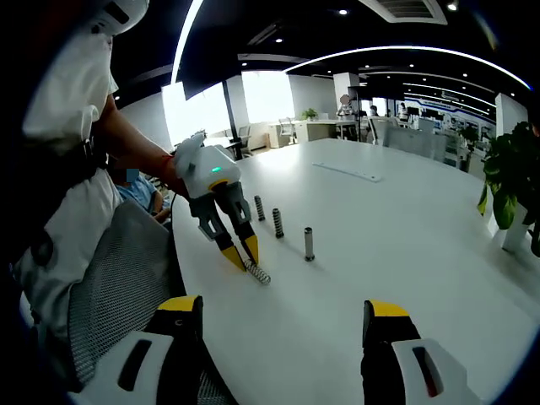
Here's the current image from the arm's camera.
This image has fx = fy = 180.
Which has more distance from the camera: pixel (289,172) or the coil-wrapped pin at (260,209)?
Pixel (289,172).
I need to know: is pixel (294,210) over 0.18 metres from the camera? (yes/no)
Yes.
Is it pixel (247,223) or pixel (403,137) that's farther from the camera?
Pixel (403,137).
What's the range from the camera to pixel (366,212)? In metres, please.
About 0.369 metres.
